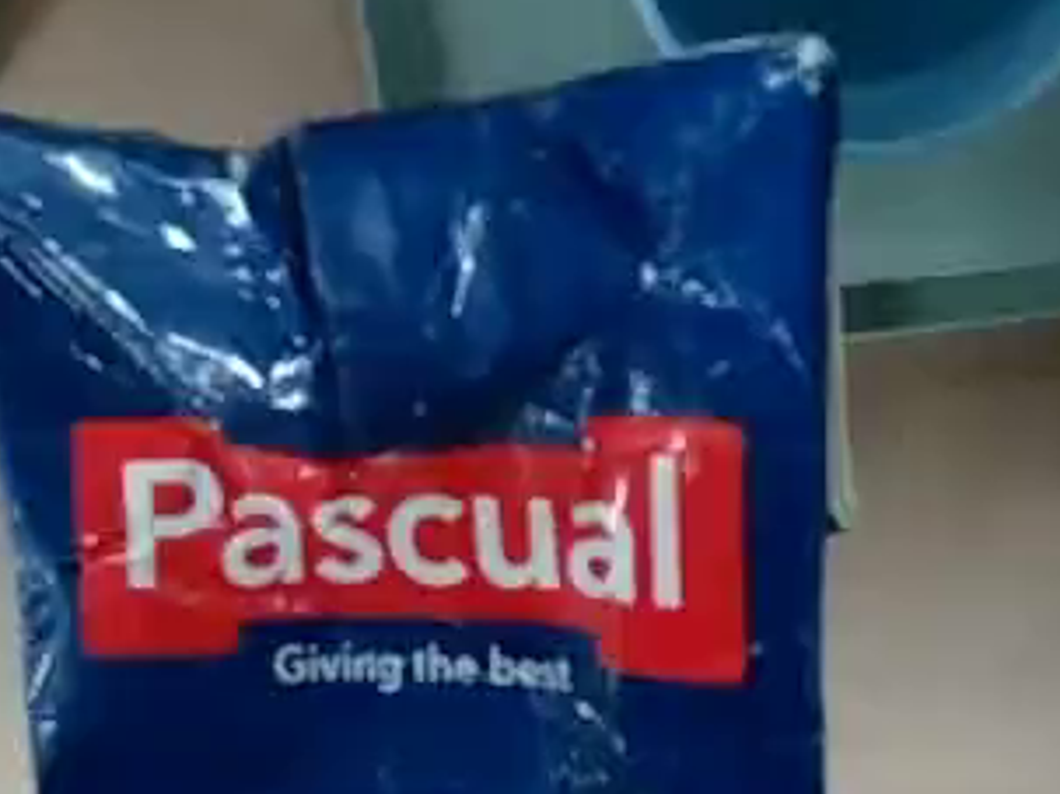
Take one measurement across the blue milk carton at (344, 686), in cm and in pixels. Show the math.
Actual size ≈ 6.1 cm
Edges: (28, 715), (819, 645)
Apparent size = √((819 - 28)² + (715 - 645)²) = 794 px
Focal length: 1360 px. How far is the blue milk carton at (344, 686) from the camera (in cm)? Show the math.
Depth = focal length × actual size / apparent size = 1360 × 6.1 / 794 = 10.4 cm
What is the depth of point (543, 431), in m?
0.098
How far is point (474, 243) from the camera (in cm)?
9.6
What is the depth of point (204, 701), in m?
0.104
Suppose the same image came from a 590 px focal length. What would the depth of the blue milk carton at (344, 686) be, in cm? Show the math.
Depth = focal length × actual size / apparent size = 590 × 6.1 / 794 = 4.5 cm
